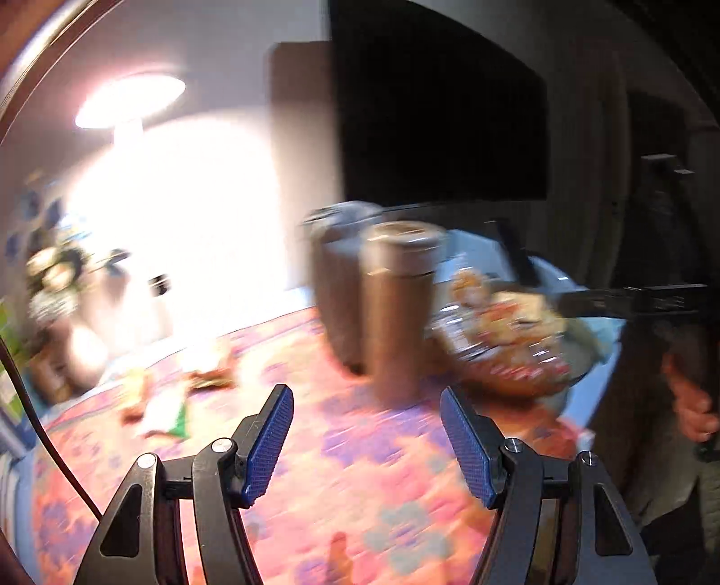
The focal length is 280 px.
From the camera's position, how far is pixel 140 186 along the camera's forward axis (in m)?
0.340

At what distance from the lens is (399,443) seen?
0.904ft

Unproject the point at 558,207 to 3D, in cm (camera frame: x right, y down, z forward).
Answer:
(113.5, -63.8, 120.9)

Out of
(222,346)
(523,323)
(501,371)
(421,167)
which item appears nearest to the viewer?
(501,371)

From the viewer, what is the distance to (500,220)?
0.510 metres

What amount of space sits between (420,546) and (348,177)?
544 mm

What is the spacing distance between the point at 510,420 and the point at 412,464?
0.426ft

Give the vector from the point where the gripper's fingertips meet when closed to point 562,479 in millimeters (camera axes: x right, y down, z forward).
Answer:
(60, 13, -76)

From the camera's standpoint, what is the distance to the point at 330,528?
7.82 inches

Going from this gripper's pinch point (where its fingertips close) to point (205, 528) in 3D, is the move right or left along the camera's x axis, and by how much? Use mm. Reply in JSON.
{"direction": "left", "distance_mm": 34}

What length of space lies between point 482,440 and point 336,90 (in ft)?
1.754

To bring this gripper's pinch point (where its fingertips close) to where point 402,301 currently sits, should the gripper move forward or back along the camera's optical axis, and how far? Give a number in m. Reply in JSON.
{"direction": "forward", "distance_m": 0.112}

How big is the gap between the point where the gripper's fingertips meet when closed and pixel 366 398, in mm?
213

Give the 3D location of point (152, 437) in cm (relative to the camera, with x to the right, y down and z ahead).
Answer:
(-28.4, 16.3, 27.0)

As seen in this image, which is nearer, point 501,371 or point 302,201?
point 501,371

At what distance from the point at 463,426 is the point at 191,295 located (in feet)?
1.852

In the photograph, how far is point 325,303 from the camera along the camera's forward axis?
1.012ft

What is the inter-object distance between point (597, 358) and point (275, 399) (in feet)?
1.196

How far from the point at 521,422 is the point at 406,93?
0.620 meters

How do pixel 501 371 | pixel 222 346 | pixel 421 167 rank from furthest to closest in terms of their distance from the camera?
pixel 421 167
pixel 222 346
pixel 501 371

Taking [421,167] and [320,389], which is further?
[421,167]

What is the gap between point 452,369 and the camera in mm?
317

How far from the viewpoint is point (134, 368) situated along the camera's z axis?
326mm

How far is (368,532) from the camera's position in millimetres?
194

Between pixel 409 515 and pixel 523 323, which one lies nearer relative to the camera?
pixel 409 515

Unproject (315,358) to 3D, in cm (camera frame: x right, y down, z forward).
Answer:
(-6.8, 6.0, 40.0)

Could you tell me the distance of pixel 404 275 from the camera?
22.9 centimetres
